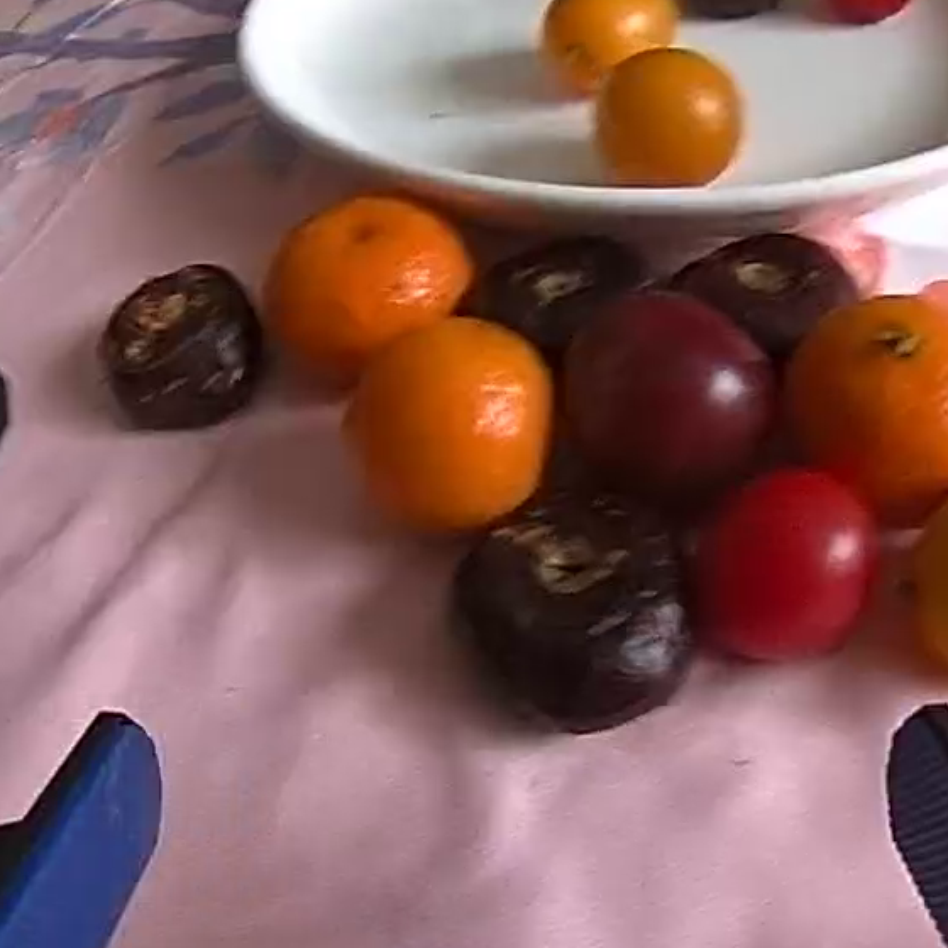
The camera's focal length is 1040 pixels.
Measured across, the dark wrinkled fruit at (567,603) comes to 0.036 m.
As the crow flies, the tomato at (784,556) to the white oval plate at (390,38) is 0.239 m.
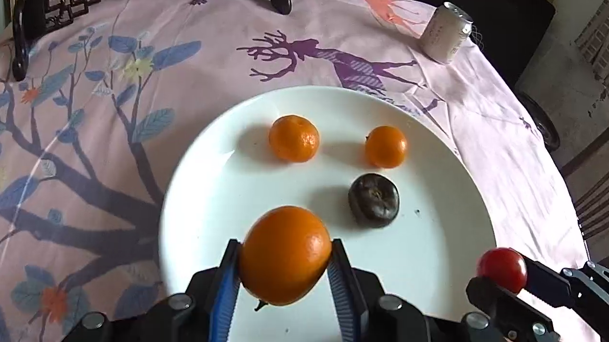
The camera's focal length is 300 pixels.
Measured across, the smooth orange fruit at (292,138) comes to 0.037 m.
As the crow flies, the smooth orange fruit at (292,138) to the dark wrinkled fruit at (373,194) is 0.070 m.
